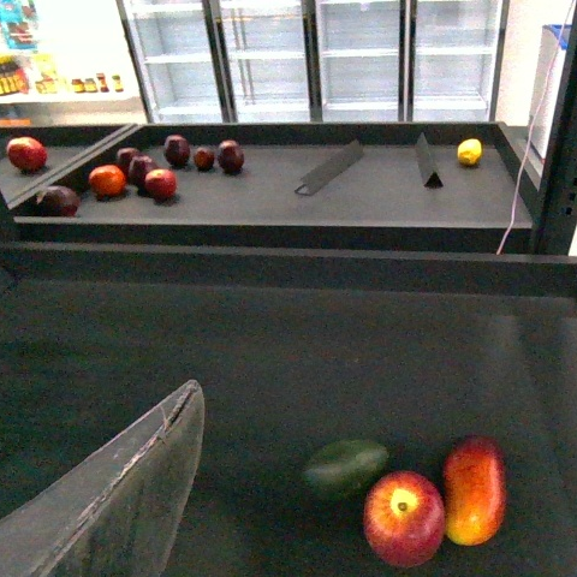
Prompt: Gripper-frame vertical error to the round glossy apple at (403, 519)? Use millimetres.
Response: 330 mm down

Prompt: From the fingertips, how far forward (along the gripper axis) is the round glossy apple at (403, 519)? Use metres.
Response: 0.200 m

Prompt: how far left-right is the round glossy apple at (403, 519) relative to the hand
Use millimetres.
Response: 30 mm right

